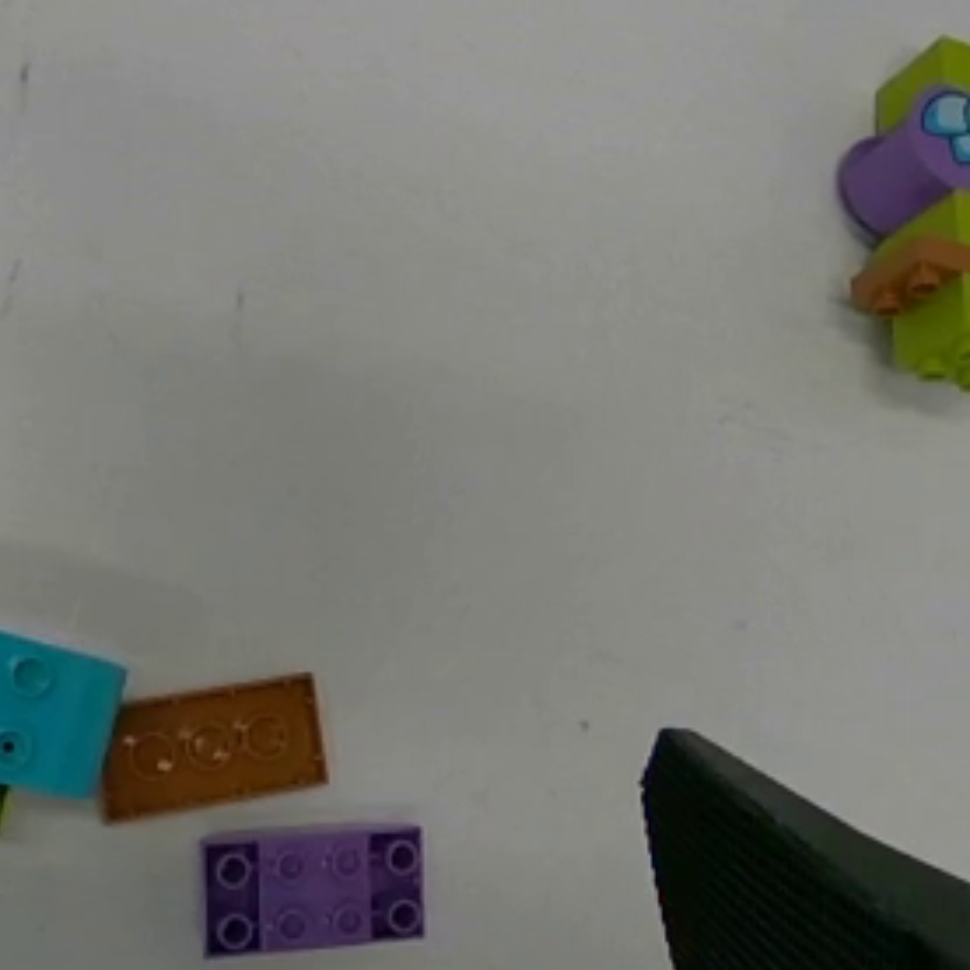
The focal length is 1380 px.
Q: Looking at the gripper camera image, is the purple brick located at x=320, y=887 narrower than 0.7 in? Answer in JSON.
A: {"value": false}
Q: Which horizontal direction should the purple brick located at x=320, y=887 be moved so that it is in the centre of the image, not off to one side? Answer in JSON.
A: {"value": "right"}
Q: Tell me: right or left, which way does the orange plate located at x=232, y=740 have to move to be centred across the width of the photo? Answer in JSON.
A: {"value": "right"}
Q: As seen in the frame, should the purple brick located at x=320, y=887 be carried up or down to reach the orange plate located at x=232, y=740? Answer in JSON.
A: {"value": "up"}
